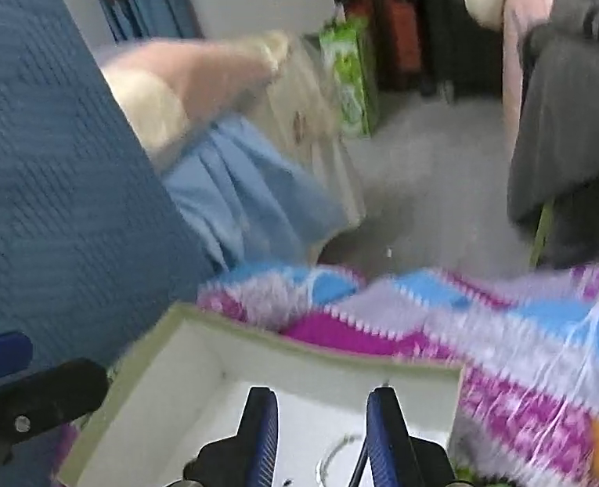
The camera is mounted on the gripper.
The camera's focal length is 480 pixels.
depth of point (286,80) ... 758 mm
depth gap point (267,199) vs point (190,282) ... 138 mm
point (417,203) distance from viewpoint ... 1230 mm
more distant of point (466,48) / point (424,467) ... point (466,48)
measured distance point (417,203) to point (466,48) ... 589 mm
